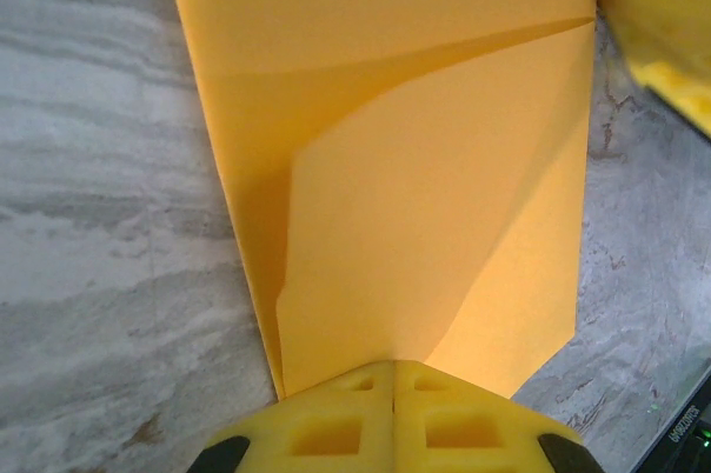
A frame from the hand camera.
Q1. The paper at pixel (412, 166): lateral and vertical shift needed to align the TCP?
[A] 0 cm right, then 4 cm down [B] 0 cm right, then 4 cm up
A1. B

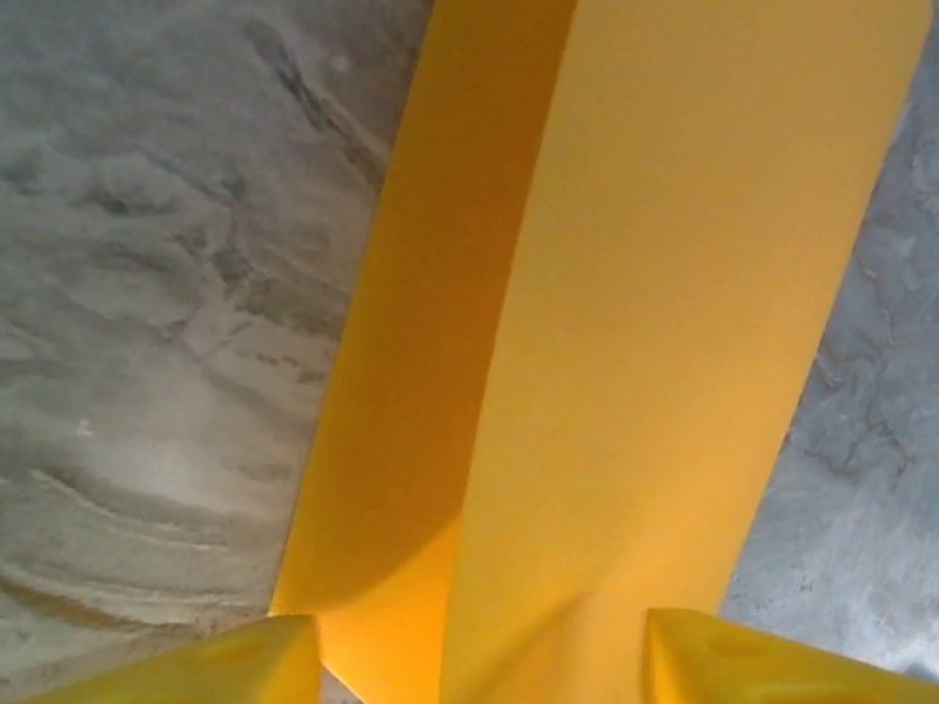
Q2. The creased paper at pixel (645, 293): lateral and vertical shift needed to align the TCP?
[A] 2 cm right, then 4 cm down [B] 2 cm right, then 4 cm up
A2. B

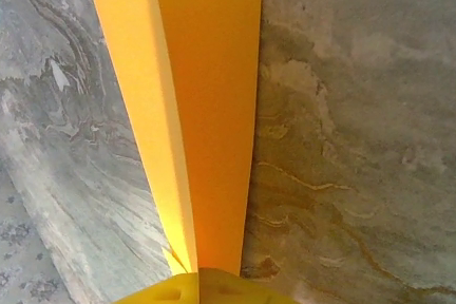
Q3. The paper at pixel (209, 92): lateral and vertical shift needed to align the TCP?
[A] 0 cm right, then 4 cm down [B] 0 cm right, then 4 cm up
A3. B

